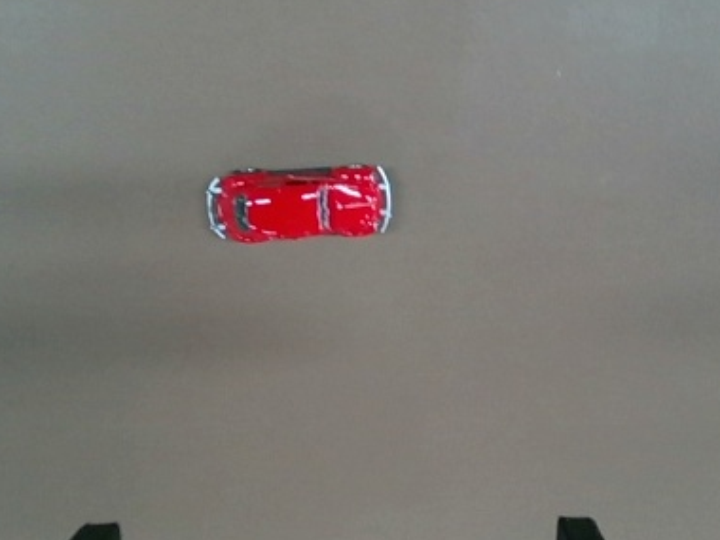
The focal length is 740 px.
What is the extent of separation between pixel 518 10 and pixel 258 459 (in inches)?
14.22

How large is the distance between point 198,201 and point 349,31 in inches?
5.86

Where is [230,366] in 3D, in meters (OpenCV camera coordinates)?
(-0.091, 0.068, 0.524)

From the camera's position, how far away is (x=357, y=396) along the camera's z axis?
0.533 metres

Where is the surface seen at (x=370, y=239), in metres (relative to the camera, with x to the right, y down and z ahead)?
(0.008, -0.021, 0.501)

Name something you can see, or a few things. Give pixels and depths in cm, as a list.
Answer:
- red beetle toy (298, 201): 46.2 cm

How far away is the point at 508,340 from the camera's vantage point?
523mm

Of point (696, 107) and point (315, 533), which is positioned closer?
point (696, 107)

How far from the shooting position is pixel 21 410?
528 millimetres

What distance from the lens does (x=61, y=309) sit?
50.9 cm

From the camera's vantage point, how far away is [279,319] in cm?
51.5

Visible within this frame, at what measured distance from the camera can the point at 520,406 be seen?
53.8 cm

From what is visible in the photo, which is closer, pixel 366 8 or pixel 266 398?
pixel 366 8

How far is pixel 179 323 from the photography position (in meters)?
0.514

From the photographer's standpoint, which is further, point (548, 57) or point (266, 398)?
point (266, 398)

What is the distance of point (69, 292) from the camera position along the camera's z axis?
506mm

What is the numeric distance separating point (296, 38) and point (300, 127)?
56mm
